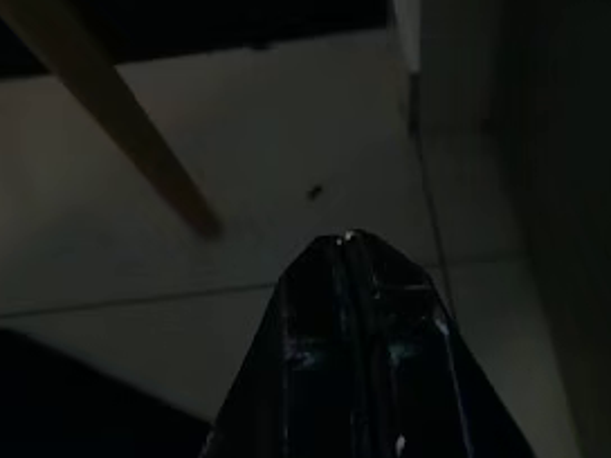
extra camera distance the surface at 239,68 compared to the surface at 425,70 (cm): 15.9
point-to-point distance the surface at 151,140–the surface at 239,68 (cm): 25.3
the surface at 463,7 z-depth (cm): 80.1
depth to the surface at 174,212 (cm): 94.4
Distance (the surface at 463,7, the surface at 174,212) (cm): 35.9
the surface at 356,418-to-surface at 167,156 depth gap (cm): 74.9
viewer distance to the surface at 151,140 (cm): 80.2
